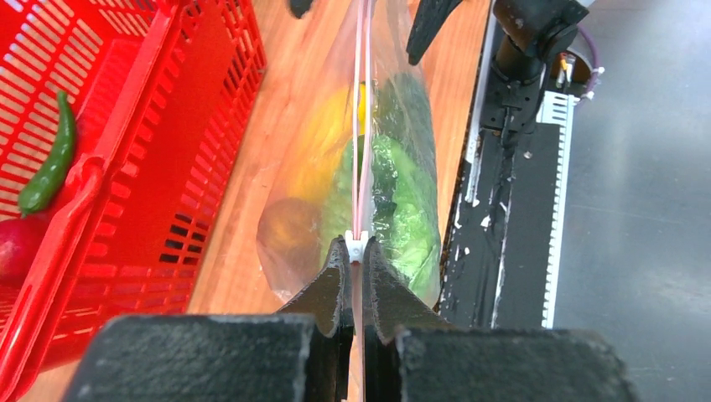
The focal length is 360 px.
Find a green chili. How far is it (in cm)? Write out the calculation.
Location: (40, 190)
Endpoints: (33, 212), (71, 110)
Size in the image = √((71 - 33)² + (212 - 110)²) = 109 px
Actual size ≈ 14.1 cm
Depth = focal length · actual size / size in the image = 360 · 14.1 / 109 = 46.6 cm
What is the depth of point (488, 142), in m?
0.478
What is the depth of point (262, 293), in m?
0.439
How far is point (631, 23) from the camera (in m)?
0.514
